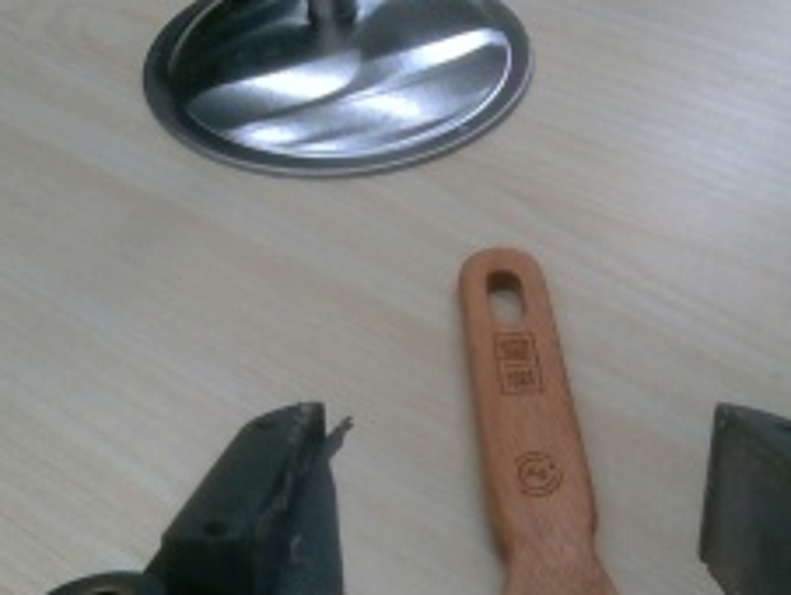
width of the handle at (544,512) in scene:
24 millimetres
